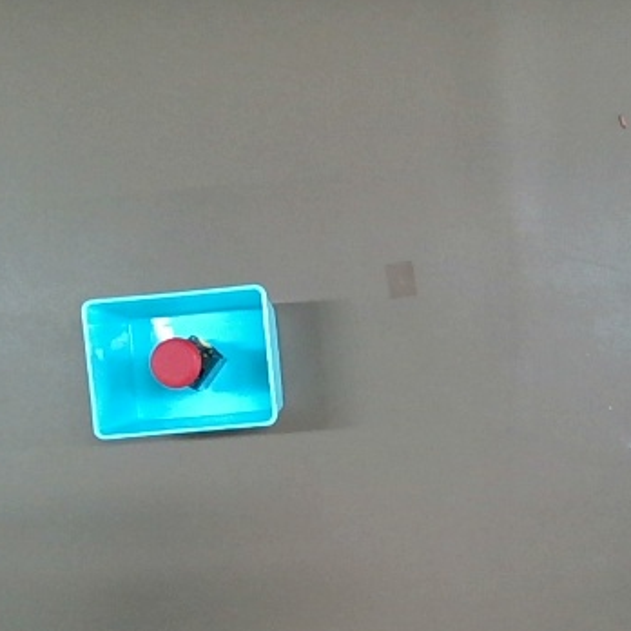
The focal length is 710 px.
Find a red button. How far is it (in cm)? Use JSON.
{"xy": [174, 361], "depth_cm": 53.1}
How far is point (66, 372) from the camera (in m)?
0.61
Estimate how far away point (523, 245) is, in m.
0.60
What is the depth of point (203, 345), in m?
0.57
